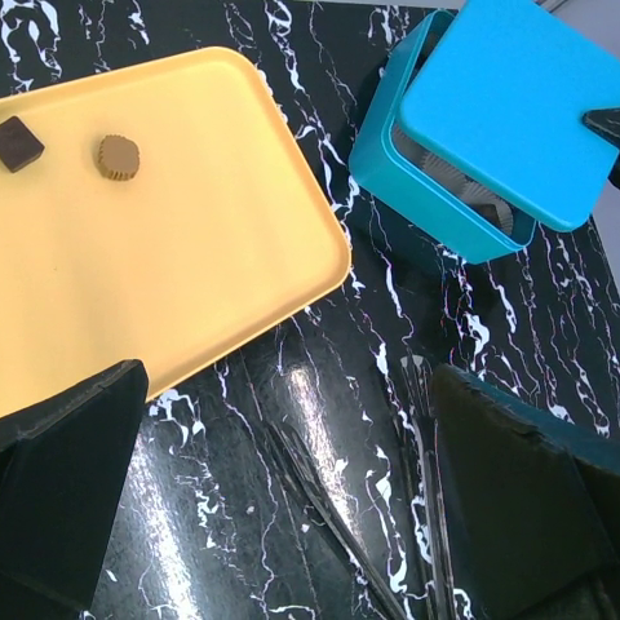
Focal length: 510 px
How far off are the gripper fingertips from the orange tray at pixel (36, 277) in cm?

The fingertips are 25.0 cm from the orange tray.

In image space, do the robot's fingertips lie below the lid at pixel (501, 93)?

Yes.

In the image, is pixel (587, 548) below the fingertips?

Yes.

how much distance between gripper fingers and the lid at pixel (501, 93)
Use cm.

The fingertips are 38.1 cm from the lid at pixel (501, 93).

